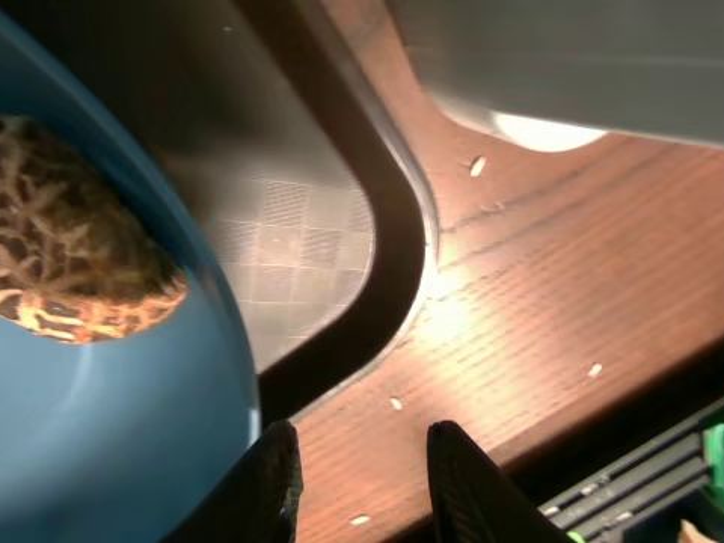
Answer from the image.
What is the depth value of the spot at pixel x=103, y=334 in cm?
11.2 centimetres

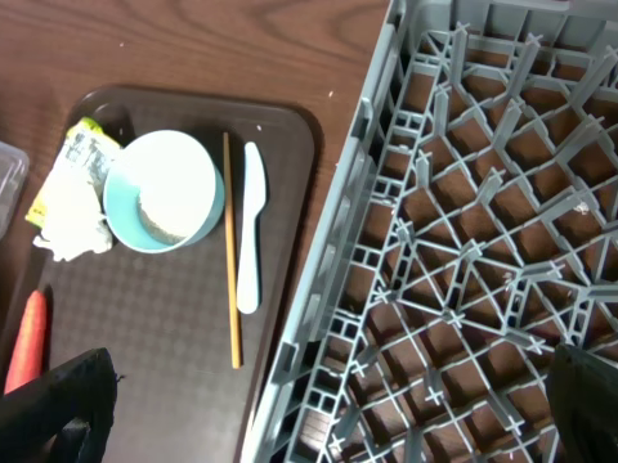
What is the depth value of the spot at pixel x=35, y=223 in cm?
45.8 centimetres

